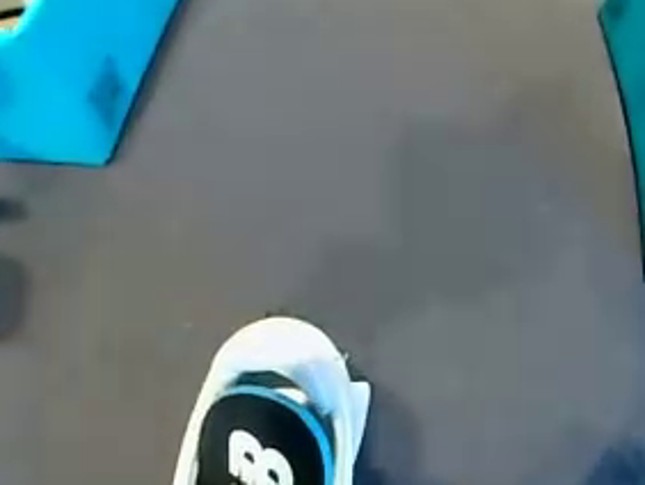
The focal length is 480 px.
Please tell me the depth of pixel <99, 60> as seen from the camera. Answer in cm.
Answer:
27.8
Find the distance between pixel <298, 209> and the camera. Answer in cm.
Answer:
31.4
Depth-wise, which is further back, pixel <371, 342> or pixel <600, 184>?
Answer:
pixel <600, 184>
Determine whether pixel <428, 259> or pixel <520, 81> is closer to the camera.
Answer:
pixel <428, 259>
How far does pixel <99, 60> sit from pixel <428, 259>? Answer in cm.
Answer:
24.8
Under 20cm from the camera, pixel <257, 403>?
Answer:
Yes
If you stretched a string from pixel <257, 403> straight to pixel <298, 209>, how long would it be? Answer in cm.
Answer:
16.5
